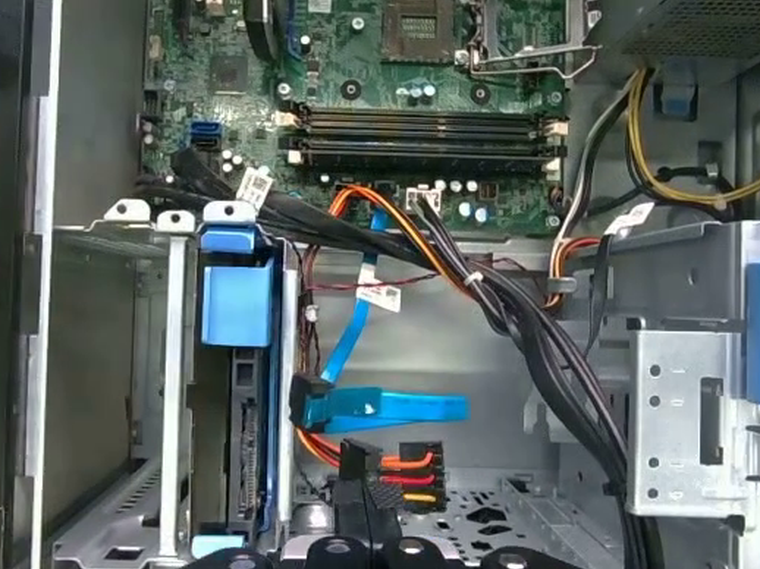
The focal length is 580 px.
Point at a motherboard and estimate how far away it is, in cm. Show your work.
Pixel: (404, 59)
Edges: (148, 59), (567, 84)
Size in pixels = sqrt((567 - 148)^2 + (84 - 59)^2) = 420 px
Real size: about 24.1 cm
Depth = focal length * real size / size in pixels = 580 * 24.1 / 420 = 33.3 cm
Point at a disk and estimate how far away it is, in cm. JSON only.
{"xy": [245, 427], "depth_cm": 19.7}
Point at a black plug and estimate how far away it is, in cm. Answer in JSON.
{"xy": [358, 459], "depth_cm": 17.1}
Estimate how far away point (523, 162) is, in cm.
30.5
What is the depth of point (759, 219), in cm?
31.7
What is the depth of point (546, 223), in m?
0.332
